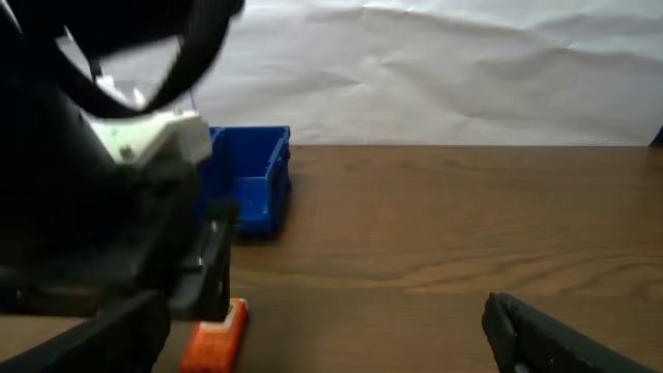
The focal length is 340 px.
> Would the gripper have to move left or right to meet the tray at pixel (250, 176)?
left
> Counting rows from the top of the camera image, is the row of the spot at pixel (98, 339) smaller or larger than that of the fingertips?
larger
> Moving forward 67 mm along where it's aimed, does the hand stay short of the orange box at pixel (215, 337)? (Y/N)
Y
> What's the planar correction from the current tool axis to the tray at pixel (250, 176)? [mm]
127 mm left, 150 mm down
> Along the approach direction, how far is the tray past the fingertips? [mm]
382 mm
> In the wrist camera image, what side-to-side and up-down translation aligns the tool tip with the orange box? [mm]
90 mm left, 150 mm down
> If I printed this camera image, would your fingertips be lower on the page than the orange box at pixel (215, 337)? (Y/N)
N
